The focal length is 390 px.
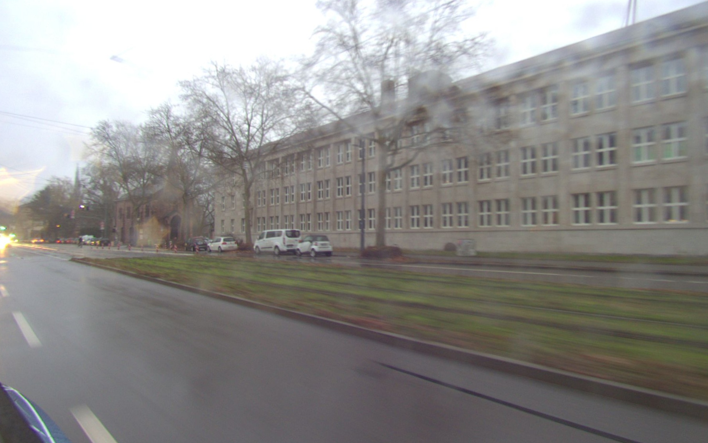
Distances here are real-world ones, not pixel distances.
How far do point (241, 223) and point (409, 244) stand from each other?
100ft

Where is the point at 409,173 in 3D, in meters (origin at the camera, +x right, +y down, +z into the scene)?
(4.91, -4.14, 35.14)

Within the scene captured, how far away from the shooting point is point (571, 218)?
25.5 metres

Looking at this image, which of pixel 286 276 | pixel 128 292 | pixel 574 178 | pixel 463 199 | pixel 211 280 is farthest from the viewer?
pixel 463 199

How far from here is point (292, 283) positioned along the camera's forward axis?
1045 cm

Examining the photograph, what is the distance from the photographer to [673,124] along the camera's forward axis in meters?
22.0

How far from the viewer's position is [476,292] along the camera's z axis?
8.82 m

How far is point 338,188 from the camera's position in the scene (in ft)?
138

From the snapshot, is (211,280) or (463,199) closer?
(211,280)

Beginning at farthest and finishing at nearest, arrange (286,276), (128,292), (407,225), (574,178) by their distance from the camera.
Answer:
(407,225) → (574,178) → (286,276) → (128,292)

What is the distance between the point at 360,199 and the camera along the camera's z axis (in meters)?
39.5

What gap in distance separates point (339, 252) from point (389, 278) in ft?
70.9

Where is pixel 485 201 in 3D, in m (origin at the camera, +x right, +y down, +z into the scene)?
(10.01, -1.47, 29.92)

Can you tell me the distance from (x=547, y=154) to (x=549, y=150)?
147cm

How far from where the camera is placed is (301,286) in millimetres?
9832

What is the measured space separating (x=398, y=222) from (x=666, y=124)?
21.7 m

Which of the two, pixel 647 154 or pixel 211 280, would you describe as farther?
pixel 647 154

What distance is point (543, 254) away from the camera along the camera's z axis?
26.3 m

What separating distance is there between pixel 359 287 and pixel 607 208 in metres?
21.2

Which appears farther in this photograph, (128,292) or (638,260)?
(638,260)

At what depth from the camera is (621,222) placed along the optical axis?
23427 millimetres

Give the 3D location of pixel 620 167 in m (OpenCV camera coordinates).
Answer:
(15.77, -3.11, 23.40)

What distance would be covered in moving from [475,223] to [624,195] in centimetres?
974
